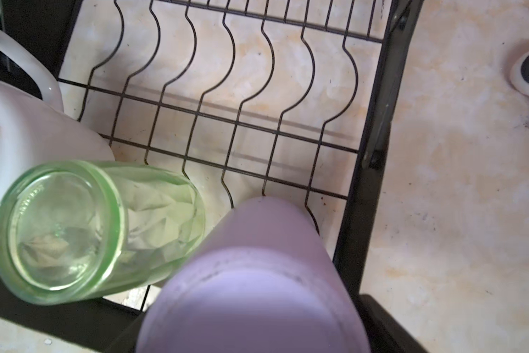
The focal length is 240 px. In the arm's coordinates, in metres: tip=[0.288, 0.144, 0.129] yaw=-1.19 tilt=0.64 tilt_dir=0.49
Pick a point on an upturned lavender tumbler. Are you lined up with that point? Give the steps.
Upturned lavender tumbler: at (257, 305)
Going straight down, the gripper lands at: (270, 273)
Gap right in the image ≈ 0.002 m
Gap up in the image ≈ 0.015 m, after correcting for the viewing angle (in raw pixels, the point is below the landing spot)
Image right, in the arm's axes = (cos(yaw), sin(yaw)) = (cos(-1.19), sin(-1.19)) = (0.372, -0.928)
Image up, in the arm's axes = (-sin(yaw), cos(yaw)) = (0.928, 0.372)
Move = gap right × image right + gap up × image up = 0.002 × (0.372, -0.928) + 0.015 × (0.928, 0.372) = (0.015, 0.004) m
New position = tip + move = (0.288, 0.144) + (0.015, 0.004) = (0.303, 0.148) m
Length of the move = √(0.015² + 0.004²) = 0.016 m
Lined up (within 0.02 m)? 0.016 < 0.02, so yes
